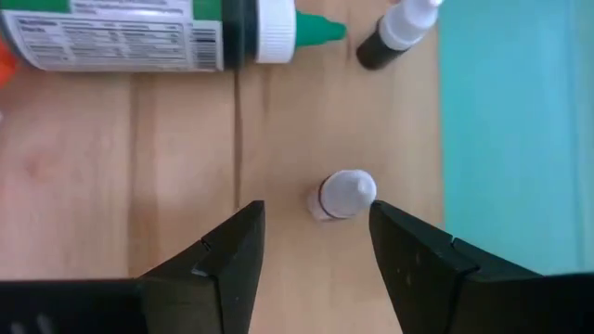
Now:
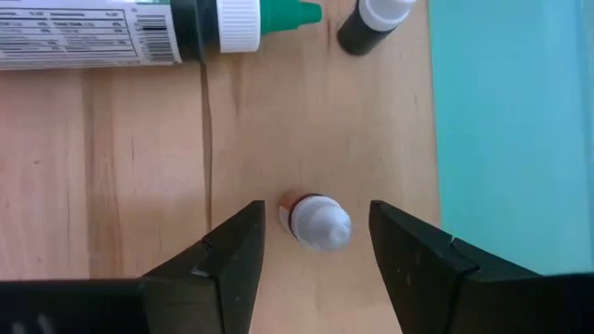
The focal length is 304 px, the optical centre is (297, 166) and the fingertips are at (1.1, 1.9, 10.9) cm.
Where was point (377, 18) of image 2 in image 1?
[395, 38]
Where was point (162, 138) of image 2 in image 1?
[198, 138]
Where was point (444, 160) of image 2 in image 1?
[448, 165]
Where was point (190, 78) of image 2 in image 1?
[224, 84]
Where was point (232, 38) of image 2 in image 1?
[269, 51]
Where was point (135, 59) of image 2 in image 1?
[184, 66]
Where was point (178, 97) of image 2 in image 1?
[213, 101]
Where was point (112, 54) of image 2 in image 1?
[166, 61]
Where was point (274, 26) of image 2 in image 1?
[301, 42]
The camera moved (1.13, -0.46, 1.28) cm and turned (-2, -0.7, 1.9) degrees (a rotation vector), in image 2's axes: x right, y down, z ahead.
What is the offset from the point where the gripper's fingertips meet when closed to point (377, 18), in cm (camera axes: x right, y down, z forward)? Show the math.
Same point in image 1: (395, 38)
Lens distortion: small
Corrected for the turn = (395, 38) rotated by (2, 0.7, -1.9) degrees = (396, 21)
Shift in x = 396 - 377 = 19 px
Pixels from centre = 396 - 297 = 99 px
Depth = (focal length × move right - pixels from centre × move ahead) / shift = (304 × 1.13 - 99 × 1.28) / 19 = (343.52 - 126.72) / 19 = 216.8 / 19 = 11.4 cm
Right of the camera = (x - centre x) × depth / focal length = (377 - 297) × 11.4 / 304 = 3.0 cm
Down from the camera = (y - centre y) × depth / focal length = (18 - 166) × 11.4 / 304 = -5.5 cm
Offset = (right, down, depth) - fingertips = (3.0, -5.5, 11.4) - (1.1, 1.9, 10.9) = (1.9, -7.4, 0.5) cm
Between the fingers? no
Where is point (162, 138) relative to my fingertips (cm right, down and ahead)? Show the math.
Same point in image 1: (198, 138)
Lens distortion: small
Corrected for the turn = (198, 138) rotated by (2, 0.7, -1.9) degrees = (201, 131)
Shift in x = 201 - 162 = 39 px
Pixels from centre = 201 - 297 = -96 px
Depth = (focal length × move right - pixels from centre × move ahead) / shift = (304 × 1.13 - (-96) × 1.28) / 39 = (343.52 - (-122.88)) / 39 = 466.4 / 39 = 12.0 cm
Right of the camera = (x - centre x) × depth / focal length = (162 - 297) × 12.0 / 304 = -5.3 cm
Down from the camera = (y - centre y) × depth / focal length = (138 - 166) × 12.0 / 304 = -1.1 cm
Offset = (right, down, depth) - fingertips = (-5.3, -1.1, 12.0) - (1.1, 1.9, 10.9) = (-6.4, -3.0, 1.1) cm
Between the fingers? no
